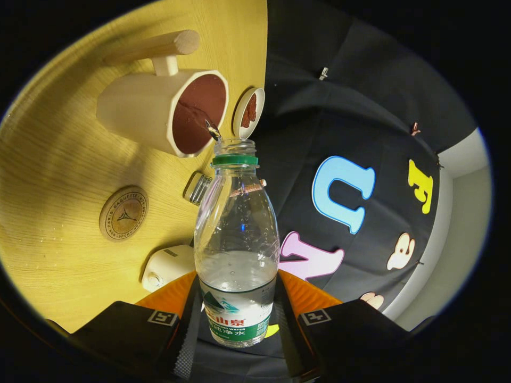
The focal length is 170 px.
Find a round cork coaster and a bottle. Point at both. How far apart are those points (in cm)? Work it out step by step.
Round cork coaster: at (125, 208), depth ≈ 21.1 cm
Bottle: at (236, 227), depth ≈ 9.7 cm
Offset in the image plane ≈ 16.2 cm
Depth offset = 21.1 − 9.7 = 11.4 cm
Total distance = √(offset in the image plane² + depth offset²) = √(16.2² + 11.4²) = 19.8 cm
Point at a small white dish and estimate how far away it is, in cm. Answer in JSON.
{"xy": [246, 134], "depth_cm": 54.8}
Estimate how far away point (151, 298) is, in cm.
8.3
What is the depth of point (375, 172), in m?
0.629
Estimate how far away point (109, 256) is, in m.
0.205
